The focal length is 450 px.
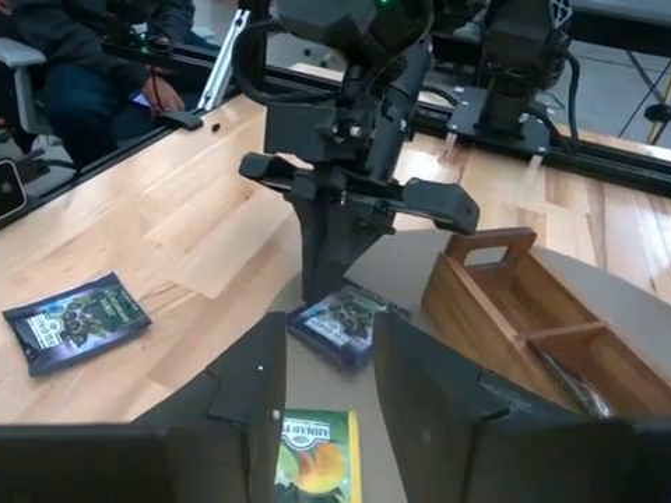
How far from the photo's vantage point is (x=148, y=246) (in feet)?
1.179

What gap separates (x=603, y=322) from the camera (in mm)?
292

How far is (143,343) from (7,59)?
4.266 ft

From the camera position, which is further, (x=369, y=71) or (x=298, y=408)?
(x=369, y=71)

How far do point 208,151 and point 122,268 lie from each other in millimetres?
214

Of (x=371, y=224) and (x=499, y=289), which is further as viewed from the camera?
(x=499, y=289)

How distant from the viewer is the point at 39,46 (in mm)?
1163

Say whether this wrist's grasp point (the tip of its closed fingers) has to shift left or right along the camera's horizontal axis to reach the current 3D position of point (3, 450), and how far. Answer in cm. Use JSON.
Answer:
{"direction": "left", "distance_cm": 2.5}

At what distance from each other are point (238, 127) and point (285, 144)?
0.317 metres

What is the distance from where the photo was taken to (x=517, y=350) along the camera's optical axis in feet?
0.846

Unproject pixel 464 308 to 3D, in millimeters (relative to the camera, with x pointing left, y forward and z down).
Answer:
(-81, 296, 36)

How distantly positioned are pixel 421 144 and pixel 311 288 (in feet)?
1.128

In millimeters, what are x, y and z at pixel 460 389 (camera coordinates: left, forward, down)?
(-19, 70, 21)

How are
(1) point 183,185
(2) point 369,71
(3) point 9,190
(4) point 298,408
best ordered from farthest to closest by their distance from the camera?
(1) point 183,185
(3) point 9,190
(2) point 369,71
(4) point 298,408

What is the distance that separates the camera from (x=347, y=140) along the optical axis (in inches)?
11.12

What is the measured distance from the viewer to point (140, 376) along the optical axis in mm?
264

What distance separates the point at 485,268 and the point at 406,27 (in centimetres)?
18.4

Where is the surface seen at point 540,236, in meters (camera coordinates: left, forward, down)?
(-0.198, 0.460, -0.014)

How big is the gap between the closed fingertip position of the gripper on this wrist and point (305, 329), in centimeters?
20.0

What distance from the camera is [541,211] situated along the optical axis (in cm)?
50.3

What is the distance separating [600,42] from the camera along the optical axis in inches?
34.06

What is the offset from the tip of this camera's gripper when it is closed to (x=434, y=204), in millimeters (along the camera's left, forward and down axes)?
(-57, 162, -47)

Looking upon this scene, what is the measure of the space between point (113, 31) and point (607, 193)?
0.757 m

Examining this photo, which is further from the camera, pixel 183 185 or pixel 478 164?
pixel 478 164

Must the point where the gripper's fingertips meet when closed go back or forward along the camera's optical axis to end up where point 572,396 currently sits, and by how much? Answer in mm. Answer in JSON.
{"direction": "forward", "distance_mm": 132}

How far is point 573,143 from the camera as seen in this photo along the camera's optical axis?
59.3 cm

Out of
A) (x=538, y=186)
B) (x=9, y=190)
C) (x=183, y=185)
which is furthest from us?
(x=538, y=186)
